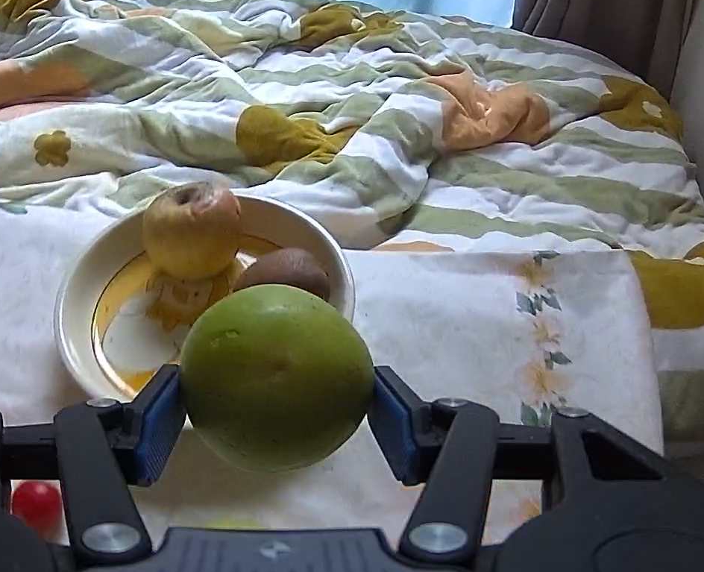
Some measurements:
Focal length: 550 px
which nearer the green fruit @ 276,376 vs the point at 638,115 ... the green fruit @ 276,376
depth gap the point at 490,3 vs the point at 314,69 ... 0.390 metres
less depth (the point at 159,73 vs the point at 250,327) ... the point at 250,327
